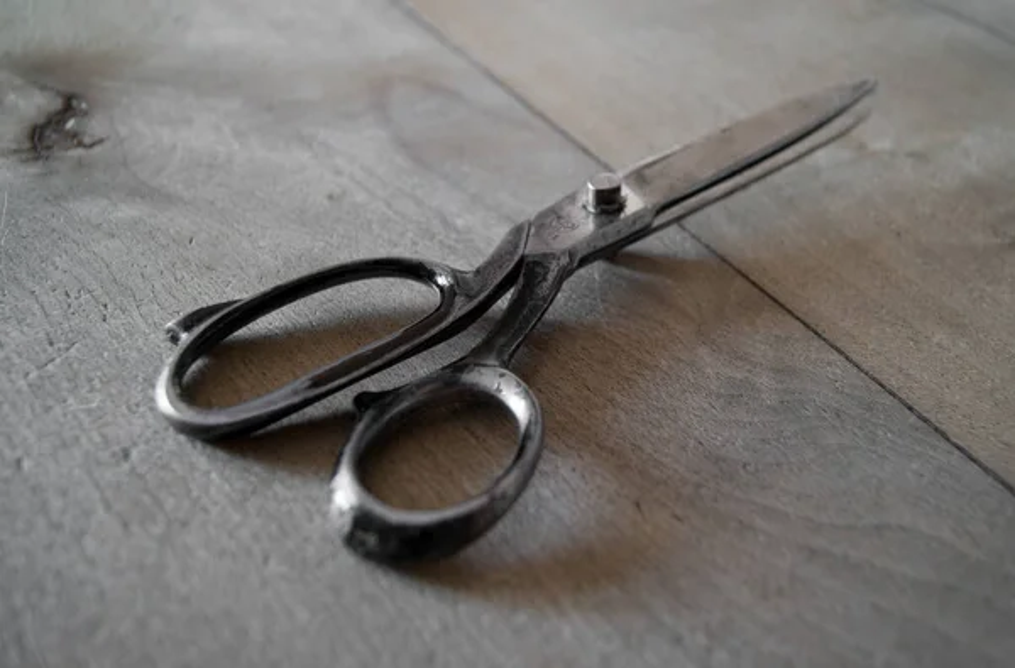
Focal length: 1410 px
how far is it the scissor blade at pixel [738, 147] to the scissor handle at pixel [342, 371]
I need it in centimeters. Answer: It's about 13.3cm.
What's the distance from my viewpoint to the small scissor handle loop at pixel [444, 523]? I need it in centimeters. Answer: That's 30.5cm.
How far from the camera would you say the scissor handle at pixel [342, 371] is? I need it in centimeters. Answer: It's about 33.0cm away.
the small scissor handle loop at pixel [444, 523], width
I need it in centimeters. Answer: I'd say 3.9cm.
Where along the depth axis is the scissors at pixel [471, 298], counting from the camera? I need it in centimeters. Answer: Looks like 35.3cm.
How far apart are the small scissor handle loop at pixel [444, 523] and the scissors at pixel [471, 298] in real space, point to point? I need it in centimeters. Answer: 6.9cm
